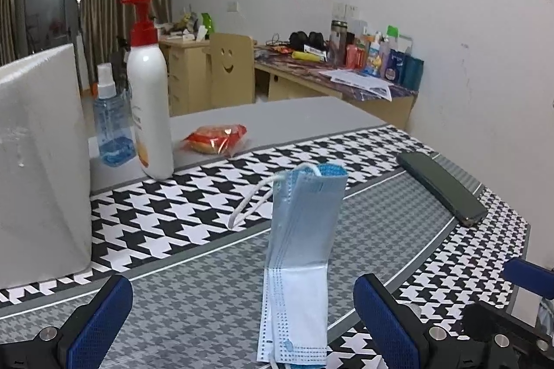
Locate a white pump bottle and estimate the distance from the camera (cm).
(150, 99), 23.4 centimetres
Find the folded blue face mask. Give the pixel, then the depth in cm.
(298, 265), 19.5 centimetres
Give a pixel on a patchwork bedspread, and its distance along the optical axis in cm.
patchwork bedspread not visible
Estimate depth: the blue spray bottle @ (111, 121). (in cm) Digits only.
28.5
